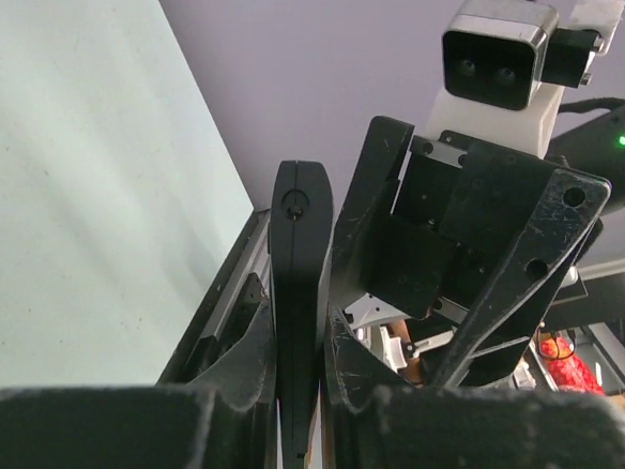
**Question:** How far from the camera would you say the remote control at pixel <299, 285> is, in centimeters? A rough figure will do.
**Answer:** It's 9 centimeters away.

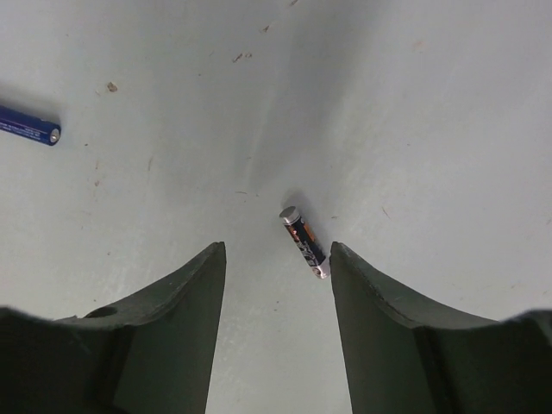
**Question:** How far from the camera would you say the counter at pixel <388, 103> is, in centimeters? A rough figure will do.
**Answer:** It's 15 centimeters away.

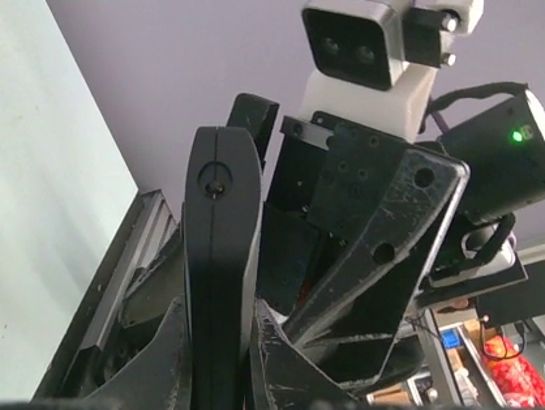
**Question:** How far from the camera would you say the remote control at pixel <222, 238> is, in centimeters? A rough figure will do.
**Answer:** It's 9 centimeters away.

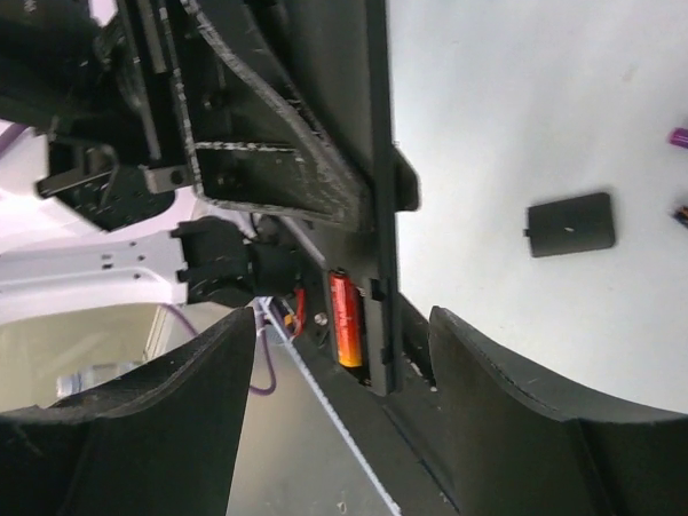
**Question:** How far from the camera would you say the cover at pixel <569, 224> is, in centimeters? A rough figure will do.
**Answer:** It's 30 centimeters away.

